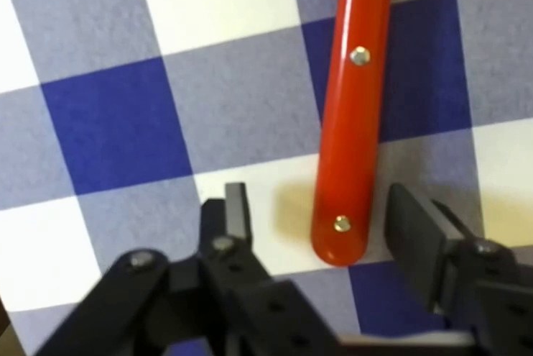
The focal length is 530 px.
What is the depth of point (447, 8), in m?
0.153
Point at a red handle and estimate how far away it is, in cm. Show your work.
Position in the image: (351, 114)
Opposite edges: (322, 120), (378, 126)
Apparent size = sqrt((378 - 322)^2 + (126 - 120)^2) = 56 px
Real size ≈ 1.7 cm
Distance from the camera = focal length * real size / apparent size = 530 * 1.7 / 56 = 16.1 cm
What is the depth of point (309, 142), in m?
0.172
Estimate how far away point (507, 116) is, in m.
0.160
